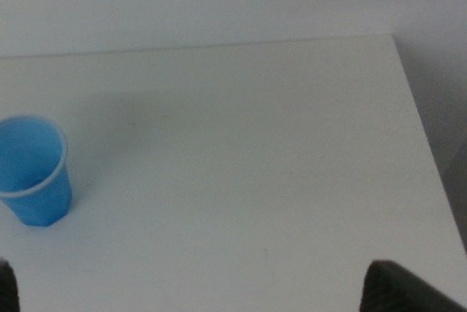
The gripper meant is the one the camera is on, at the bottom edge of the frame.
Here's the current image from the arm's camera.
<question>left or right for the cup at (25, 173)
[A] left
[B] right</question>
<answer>[A] left</answer>
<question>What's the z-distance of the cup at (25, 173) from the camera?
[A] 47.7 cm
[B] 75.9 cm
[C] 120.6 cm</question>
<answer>[A] 47.7 cm</answer>
